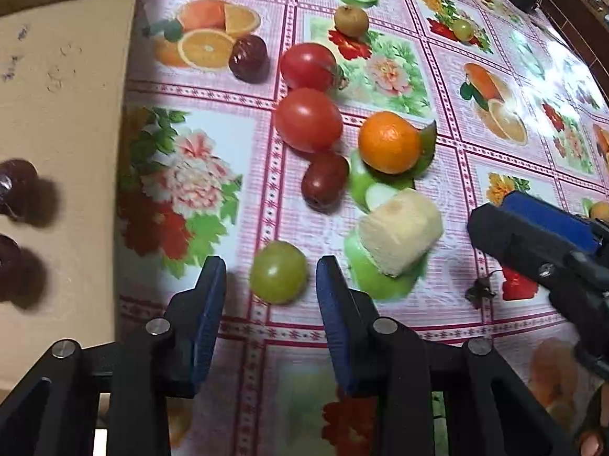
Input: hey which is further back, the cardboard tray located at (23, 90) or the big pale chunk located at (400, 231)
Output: The cardboard tray
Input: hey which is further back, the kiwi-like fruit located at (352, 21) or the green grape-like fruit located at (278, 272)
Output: The kiwi-like fruit
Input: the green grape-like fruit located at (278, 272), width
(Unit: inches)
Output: Around 0.9in
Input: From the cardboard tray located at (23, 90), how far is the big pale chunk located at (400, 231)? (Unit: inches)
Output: Around 8.9in
